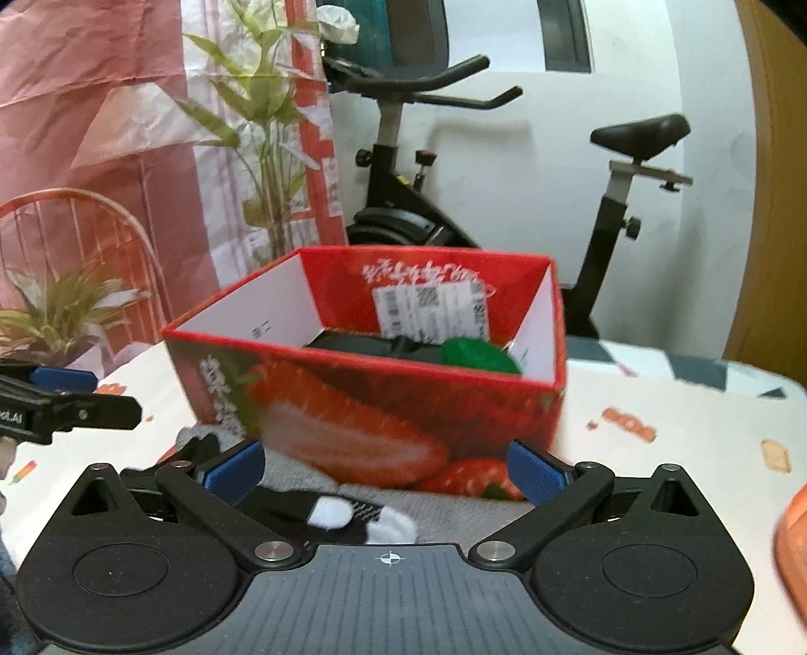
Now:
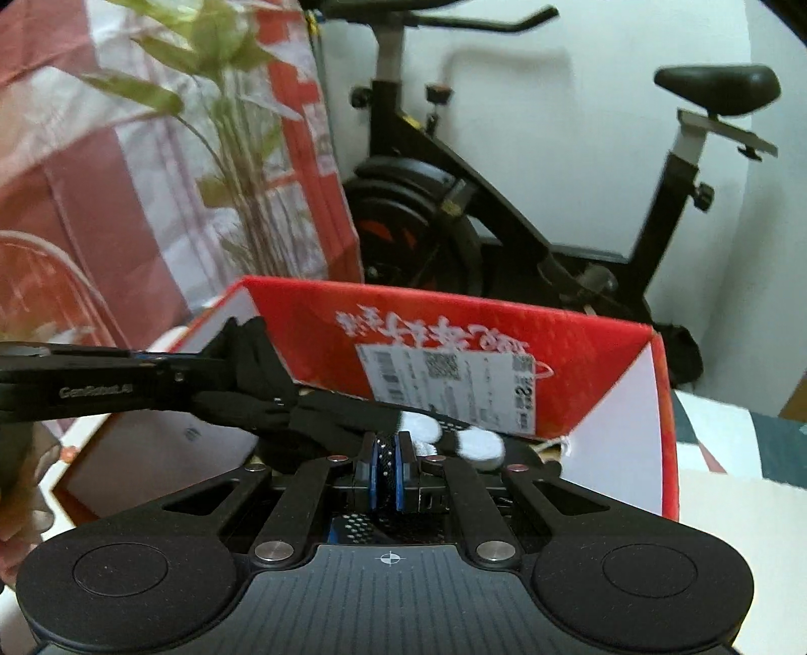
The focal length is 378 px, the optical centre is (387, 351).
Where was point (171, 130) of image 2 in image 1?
[230, 159]
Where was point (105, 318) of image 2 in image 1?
[160, 289]
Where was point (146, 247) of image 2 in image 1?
[200, 242]
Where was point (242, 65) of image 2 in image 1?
[283, 119]
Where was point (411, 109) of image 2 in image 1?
[402, 170]
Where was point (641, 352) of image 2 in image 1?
[545, 272]
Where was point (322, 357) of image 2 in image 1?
[347, 303]
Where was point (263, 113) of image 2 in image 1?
[293, 159]
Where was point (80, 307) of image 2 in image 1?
[144, 273]
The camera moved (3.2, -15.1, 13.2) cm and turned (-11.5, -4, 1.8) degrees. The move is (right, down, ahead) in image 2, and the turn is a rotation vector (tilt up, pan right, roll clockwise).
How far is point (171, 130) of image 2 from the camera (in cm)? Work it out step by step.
Match in image 1: (230, 159)
Lens distortion: too large to triangulate
Depth ≈ 38.2 cm
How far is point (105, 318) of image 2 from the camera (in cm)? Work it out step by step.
Match in image 1: (160, 289)
Lens distortion: too large to triangulate
Depth ≈ 39.0 cm
